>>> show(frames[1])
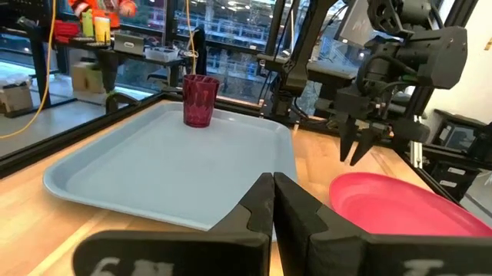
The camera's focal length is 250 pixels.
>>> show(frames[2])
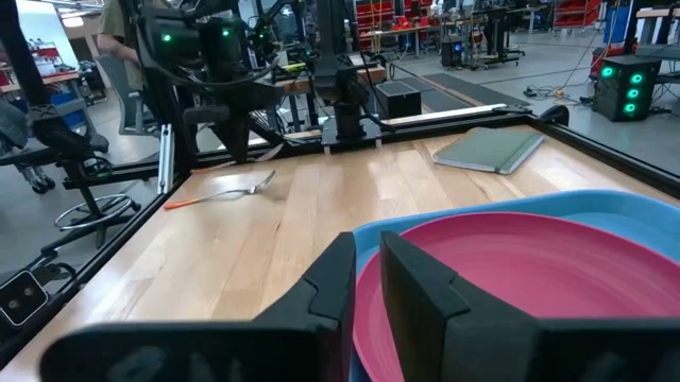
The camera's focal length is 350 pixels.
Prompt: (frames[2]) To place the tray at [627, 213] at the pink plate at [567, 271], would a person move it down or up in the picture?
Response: down

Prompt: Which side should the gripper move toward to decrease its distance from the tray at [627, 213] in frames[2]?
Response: right

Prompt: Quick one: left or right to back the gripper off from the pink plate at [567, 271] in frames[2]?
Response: left

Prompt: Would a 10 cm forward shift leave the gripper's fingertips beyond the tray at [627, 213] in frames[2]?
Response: no

